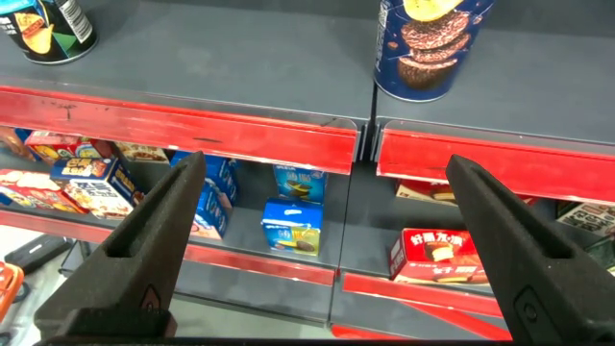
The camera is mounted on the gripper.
Q: Length of the straight line joining the surface at x=275, y=149 and the surface at x=30, y=93 in cm? No need to be exact. Answer in JSON.
A: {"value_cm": 23}
Q: Estimate the real-world distance between the surface at x=537, y=54 and the surface at x=380, y=106. (in cm) No need to be exact. Answer in JSON.
A: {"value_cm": 16}
Q: the depth at the surface at x=380, y=106 in cm? No need to be exact. Answer in JSON.
A: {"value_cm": 26}
Q: Work out how far the surface at x=537, y=54 is from the camera's viewpoint. (in cm) No need to be exact. Answer in JSON.
A: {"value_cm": 28}
Q: closer one? the surface at x=123, y=20 / the surface at x=141, y=290
Answer in JSON.
A: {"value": "surface at x=141, y=290"}
Q: Give me the direct distance from the surface at x=123, y=20 to the surface at x=141, y=290. (in cm) No need to be exact. Answer in JSON.
A: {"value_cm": 36}
Q: Find the depth of the surface at x=275, y=149. (in cm) No need to be exact. Answer in JSON.
A: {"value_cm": 27}
Q: please estimate depth for the surface at x=440, y=37
(in cm) No need to be exact. Answer in JSON.
A: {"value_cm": 21}
